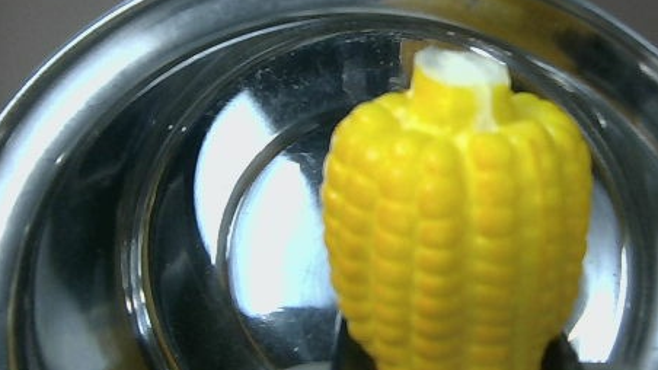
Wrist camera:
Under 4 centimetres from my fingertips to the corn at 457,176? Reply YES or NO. NO
